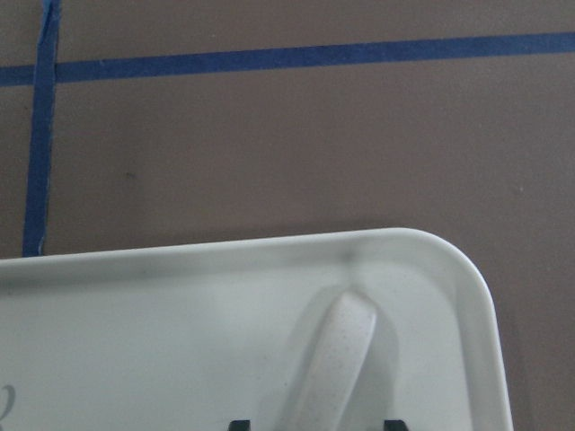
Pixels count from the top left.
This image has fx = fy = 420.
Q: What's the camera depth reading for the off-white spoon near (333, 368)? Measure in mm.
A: 160
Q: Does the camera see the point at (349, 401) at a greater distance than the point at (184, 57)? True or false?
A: False
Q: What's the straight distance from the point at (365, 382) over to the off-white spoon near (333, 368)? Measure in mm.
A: 13
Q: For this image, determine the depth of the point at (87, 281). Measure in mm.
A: 169
